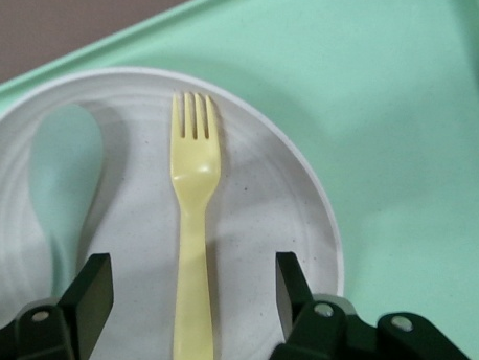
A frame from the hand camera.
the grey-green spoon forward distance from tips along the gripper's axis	3.2 cm
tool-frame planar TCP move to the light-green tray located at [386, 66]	9.2 cm right / 8.2 cm up
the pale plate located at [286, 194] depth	20.2 cm
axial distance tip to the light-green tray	4.1 cm
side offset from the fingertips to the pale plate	4.4 cm right
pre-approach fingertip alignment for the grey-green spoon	6.2 cm left / 3.2 cm up
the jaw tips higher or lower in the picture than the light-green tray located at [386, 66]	lower
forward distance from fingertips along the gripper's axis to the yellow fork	4.2 cm
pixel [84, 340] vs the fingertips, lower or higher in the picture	lower
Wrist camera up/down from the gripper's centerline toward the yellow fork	up
